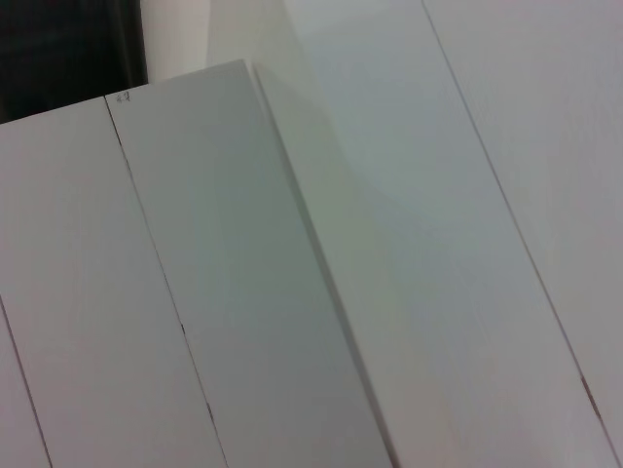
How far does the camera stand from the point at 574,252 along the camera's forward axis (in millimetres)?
566

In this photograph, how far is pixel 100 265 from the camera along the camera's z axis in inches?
51.80

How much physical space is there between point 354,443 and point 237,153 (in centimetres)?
69.6

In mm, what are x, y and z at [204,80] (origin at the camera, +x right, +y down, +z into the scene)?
(-263, -361, 1376)

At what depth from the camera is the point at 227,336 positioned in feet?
4.252

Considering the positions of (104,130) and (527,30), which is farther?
(104,130)

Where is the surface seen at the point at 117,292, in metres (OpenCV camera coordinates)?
(-0.443, 0.124, 1.307)

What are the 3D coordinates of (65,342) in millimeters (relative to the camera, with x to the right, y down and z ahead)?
(-546, 231, 1286)

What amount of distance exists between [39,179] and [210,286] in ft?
1.514

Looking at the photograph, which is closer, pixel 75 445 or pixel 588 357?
pixel 588 357

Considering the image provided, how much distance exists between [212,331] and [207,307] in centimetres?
5.5

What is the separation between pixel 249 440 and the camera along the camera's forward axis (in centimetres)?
126.5

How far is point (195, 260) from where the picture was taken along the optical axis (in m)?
1.323

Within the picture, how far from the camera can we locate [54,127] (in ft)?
4.513

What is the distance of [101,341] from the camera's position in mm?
1289

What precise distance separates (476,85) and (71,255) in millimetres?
1016

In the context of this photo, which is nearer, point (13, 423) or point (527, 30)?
point (527, 30)

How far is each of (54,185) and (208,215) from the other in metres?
0.356

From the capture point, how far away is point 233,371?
4.211ft

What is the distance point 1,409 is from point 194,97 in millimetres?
796

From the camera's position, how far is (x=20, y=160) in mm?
1357
